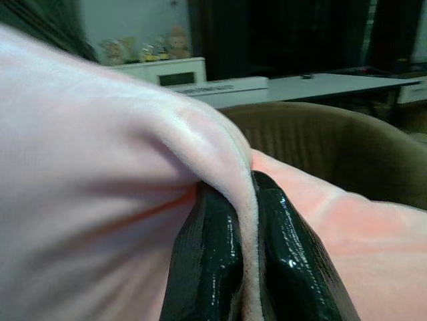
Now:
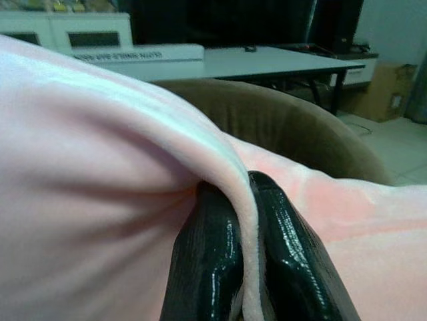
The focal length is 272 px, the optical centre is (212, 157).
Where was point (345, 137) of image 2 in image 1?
[395, 139]
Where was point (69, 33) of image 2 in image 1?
[157, 76]
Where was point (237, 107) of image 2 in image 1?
[299, 121]
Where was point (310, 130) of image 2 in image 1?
[363, 135]
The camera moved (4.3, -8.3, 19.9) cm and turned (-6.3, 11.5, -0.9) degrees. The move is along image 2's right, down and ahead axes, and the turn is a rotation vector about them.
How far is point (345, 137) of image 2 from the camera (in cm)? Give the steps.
In image 1: (395, 139)
Lens distortion: small
With the camera's turn undone = (395, 139) rotated by (6.3, -11.5, 0.9) degrees = (326, 114)
Disparity in y = 114 - 137 = -23 px
Pixels from centre = 114 - 157 = -43 px
Depth = (focal length * move down - pixels from centre * move ahead) / disparity = (272 * (-8.3) - (-43) * 19.9) / (-23) = (-2257.6 - (-855.7)) / (-23) = -1401.9 / (-23) = 61.0 cm
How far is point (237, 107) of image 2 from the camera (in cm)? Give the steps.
In image 1: (299, 121)
Lens distortion: small
With the camera's turn undone = (299, 121) rotated by (6.3, -11.5, 0.9) degrees = (244, 93)
Disparity in y = 93 - 107 = -14 px
Pixels from centre = 93 - 157 = -64 px
Depth = (focal length * move down - pixels from centre * move ahead) / disparity = (272 * (-8.3) - (-64) * 19.9) / (-14) = (-2257.6 - (-1273.6)) / (-14) = -984 / (-14) = 70.3 cm
